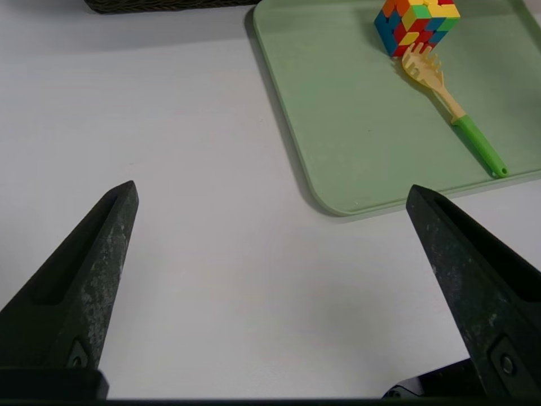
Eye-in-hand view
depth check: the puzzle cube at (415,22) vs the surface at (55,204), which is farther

the puzzle cube at (415,22)

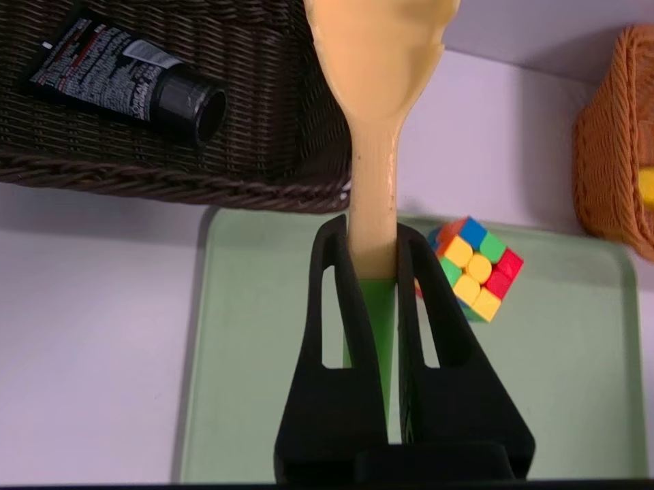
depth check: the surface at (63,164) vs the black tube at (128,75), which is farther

the black tube at (128,75)

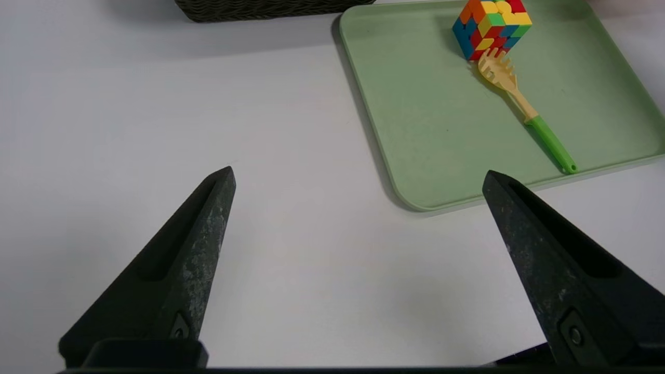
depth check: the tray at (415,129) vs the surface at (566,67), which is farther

the surface at (566,67)

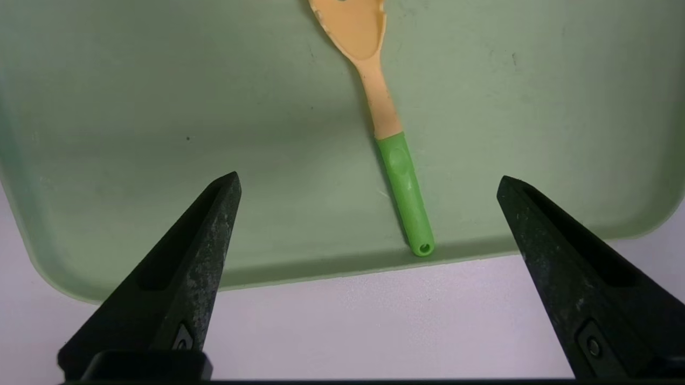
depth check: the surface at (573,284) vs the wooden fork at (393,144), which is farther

the wooden fork at (393,144)

